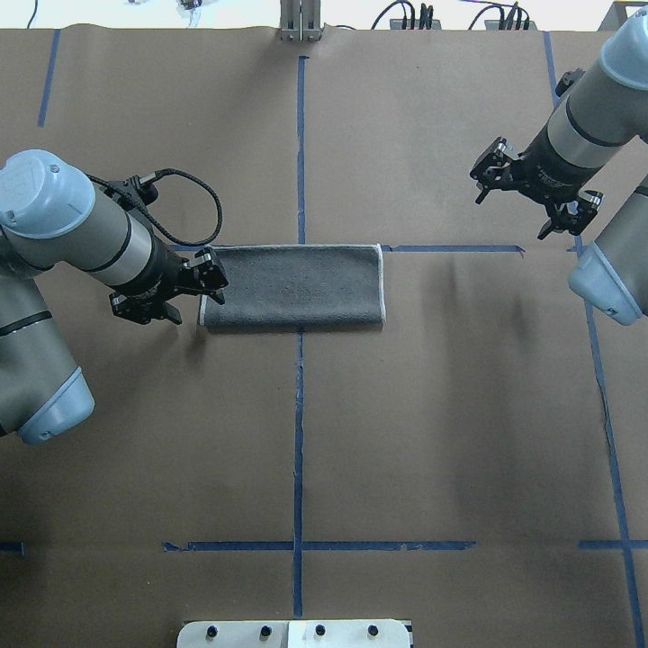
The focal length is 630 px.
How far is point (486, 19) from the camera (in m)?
1.16
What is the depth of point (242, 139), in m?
0.97
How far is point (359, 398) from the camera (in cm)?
81.9
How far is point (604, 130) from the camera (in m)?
0.59
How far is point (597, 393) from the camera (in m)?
0.82
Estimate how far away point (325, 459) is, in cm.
79.2
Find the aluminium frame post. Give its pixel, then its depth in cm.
(300, 20), 99.0 cm
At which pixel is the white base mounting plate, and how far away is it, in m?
(242, 633), 0.706 m
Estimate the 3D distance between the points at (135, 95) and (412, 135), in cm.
43.7
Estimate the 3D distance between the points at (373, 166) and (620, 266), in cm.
46.3
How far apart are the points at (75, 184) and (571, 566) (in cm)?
69.1
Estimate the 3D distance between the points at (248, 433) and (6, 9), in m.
0.97
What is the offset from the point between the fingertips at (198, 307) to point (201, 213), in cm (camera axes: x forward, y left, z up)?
8.5, 1.2, 13.9
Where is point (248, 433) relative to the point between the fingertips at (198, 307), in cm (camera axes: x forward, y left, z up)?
-2.9, -7.0, -16.2
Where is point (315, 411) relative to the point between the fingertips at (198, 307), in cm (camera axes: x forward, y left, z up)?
-1.7, -15.5, -13.6
